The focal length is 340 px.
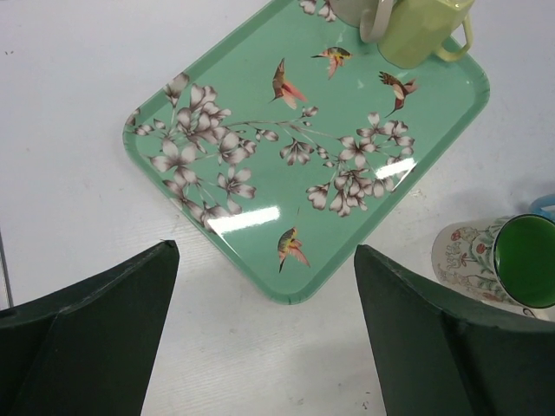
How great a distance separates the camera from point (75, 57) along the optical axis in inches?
16.35

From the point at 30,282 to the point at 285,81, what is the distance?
15.41 inches

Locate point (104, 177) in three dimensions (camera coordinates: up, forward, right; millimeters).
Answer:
(41, 405, -204)

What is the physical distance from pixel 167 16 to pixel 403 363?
49.0 cm

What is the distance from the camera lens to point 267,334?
1.360 ft

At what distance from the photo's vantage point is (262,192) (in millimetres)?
430

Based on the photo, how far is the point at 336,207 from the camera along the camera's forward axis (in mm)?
444

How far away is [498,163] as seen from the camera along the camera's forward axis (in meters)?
0.50

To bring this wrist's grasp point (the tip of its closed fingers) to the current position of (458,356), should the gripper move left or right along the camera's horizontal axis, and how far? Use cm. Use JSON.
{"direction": "right", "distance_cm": 4.0}

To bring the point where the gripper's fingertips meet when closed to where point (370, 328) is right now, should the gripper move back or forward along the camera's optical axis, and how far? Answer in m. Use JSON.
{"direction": "back", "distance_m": 0.025}

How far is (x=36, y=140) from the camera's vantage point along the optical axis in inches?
15.64

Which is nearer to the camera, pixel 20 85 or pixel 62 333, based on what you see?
pixel 62 333

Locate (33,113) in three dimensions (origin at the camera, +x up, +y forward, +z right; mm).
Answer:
(117, 400, -288)

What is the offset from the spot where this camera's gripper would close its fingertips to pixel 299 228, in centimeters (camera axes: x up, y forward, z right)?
(-0.4, 28.3, 3.5)

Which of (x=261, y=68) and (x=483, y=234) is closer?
(x=483, y=234)

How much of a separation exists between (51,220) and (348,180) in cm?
36.3

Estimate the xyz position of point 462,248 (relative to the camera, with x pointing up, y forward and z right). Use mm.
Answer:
(-43, 404, 223)

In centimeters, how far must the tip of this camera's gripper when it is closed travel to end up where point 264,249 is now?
27.5

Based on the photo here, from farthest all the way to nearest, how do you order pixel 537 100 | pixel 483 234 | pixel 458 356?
pixel 537 100 > pixel 483 234 > pixel 458 356

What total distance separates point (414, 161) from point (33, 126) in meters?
0.48

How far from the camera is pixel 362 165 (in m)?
0.46

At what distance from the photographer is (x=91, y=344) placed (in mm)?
84

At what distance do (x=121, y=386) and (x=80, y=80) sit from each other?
426 mm

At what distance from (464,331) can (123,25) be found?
0.50m

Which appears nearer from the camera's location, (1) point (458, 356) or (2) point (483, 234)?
(1) point (458, 356)

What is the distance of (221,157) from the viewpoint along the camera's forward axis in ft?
1.40

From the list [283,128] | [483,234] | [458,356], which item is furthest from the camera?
[283,128]
